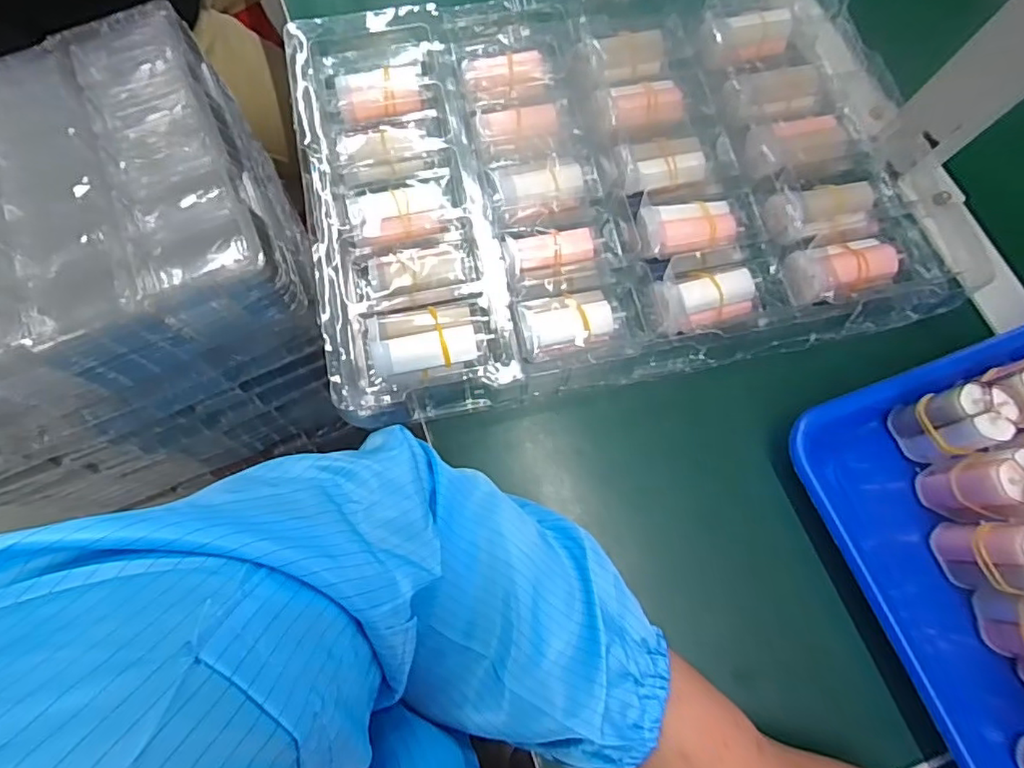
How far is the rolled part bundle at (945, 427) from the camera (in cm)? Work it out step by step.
Edges: (894, 439), (1016, 403)
Actual size ≈ 7.6 cm
Size in the image = √((1016 - 894)² + (439 - 403)²) = 127 px
Focal length ≈ 580 px
Distance from the camera = focal length × actual size / size in the image = 580 × 7.6 / 127 = 34.7 cm
